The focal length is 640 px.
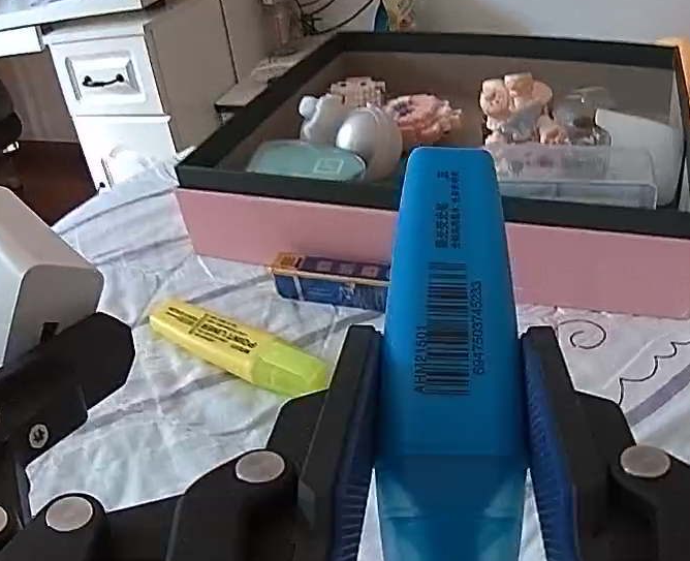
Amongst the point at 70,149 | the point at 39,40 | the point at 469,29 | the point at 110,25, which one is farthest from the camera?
the point at 70,149

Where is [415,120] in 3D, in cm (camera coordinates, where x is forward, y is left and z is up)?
(41.6, -4.7, 10.7)

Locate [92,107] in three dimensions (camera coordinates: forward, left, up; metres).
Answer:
(1.268, 0.556, 0.350)

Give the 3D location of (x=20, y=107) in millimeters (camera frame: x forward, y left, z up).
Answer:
(2221, 1306, 620)

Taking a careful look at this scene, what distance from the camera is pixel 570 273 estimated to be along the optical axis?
0.942 feet

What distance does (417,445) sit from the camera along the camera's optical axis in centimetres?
10.1

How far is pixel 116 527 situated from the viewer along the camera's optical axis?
78 mm

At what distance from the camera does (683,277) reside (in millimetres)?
264

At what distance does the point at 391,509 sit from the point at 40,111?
2503mm

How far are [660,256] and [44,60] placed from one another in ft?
7.527

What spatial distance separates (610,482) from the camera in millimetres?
74

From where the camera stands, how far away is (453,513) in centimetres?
9.7

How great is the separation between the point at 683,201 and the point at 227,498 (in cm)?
28.2

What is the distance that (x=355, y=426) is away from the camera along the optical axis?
0.297ft

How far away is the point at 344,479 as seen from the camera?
8.1 centimetres

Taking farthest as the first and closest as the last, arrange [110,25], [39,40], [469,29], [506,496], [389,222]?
[469,29]
[39,40]
[110,25]
[389,222]
[506,496]

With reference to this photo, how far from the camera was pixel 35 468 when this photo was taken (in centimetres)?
26.4

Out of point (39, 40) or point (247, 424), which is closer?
point (247, 424)

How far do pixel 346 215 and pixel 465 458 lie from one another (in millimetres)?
229

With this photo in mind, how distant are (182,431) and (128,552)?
8.25 inches

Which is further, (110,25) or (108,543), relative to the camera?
(110,25)

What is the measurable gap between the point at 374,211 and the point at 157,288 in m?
0.140

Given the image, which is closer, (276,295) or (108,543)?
(108,543)
